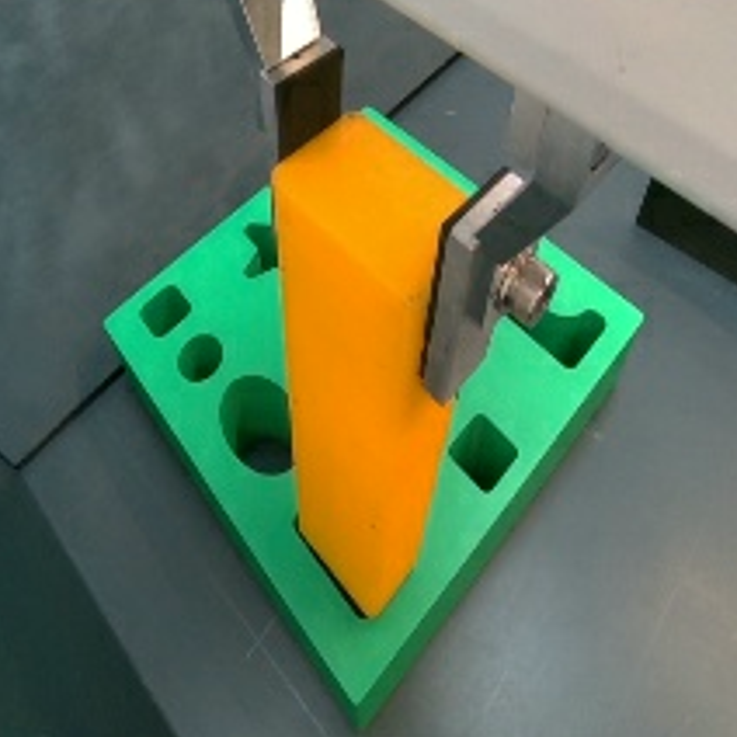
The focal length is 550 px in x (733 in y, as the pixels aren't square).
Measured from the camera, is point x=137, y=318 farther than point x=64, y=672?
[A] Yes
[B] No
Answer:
A
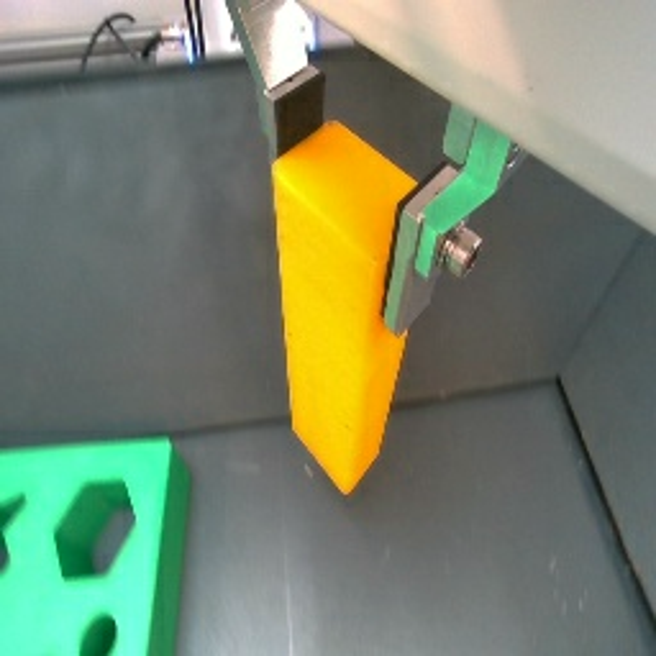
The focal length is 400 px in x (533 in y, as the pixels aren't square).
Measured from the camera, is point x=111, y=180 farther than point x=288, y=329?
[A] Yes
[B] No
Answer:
A
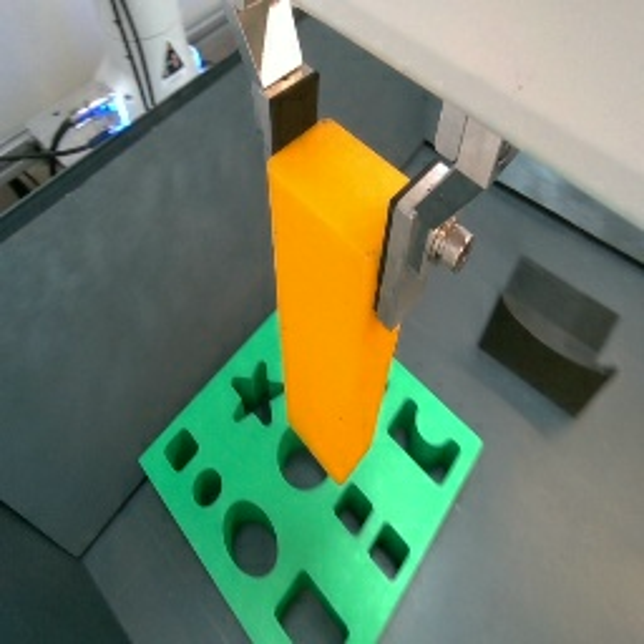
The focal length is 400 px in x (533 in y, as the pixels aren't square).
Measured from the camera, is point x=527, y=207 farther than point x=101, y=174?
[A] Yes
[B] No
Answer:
A
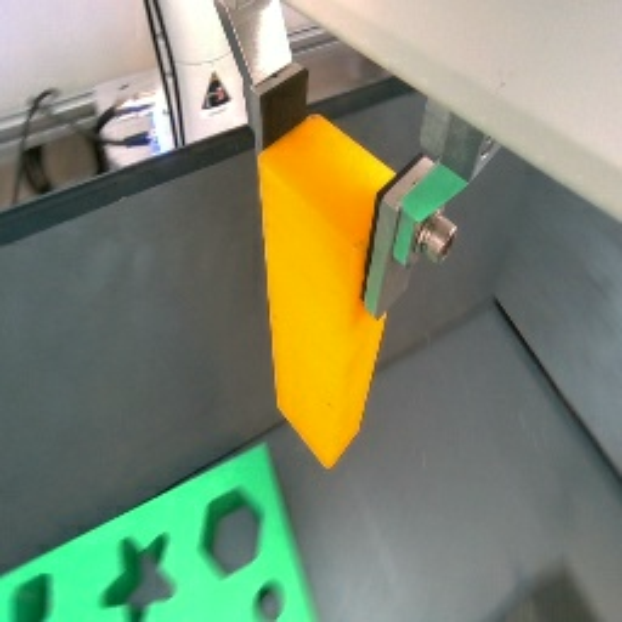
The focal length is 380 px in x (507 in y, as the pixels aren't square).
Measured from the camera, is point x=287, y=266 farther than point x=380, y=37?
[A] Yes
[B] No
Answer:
A
